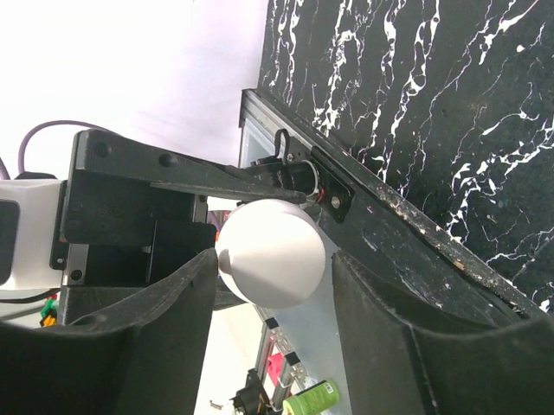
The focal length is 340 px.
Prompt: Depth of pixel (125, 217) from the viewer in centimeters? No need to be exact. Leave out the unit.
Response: 20

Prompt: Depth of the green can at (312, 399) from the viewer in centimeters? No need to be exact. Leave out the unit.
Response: 66

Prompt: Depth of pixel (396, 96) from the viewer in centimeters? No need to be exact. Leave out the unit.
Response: 42

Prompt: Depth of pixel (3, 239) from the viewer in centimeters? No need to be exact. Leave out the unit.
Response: 16

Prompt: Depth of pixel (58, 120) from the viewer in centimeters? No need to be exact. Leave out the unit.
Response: 64

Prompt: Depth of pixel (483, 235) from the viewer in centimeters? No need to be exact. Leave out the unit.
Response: 36

